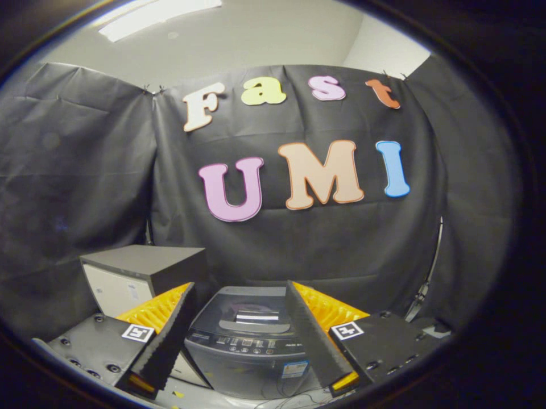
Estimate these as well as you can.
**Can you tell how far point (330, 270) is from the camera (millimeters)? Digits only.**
495

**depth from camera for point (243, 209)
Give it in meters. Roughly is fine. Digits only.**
0.53

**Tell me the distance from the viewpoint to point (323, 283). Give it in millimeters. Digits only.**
497

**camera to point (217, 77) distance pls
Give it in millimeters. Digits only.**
570

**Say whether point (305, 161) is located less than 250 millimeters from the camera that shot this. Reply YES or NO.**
NO

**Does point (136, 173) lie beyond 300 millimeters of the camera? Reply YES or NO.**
YES

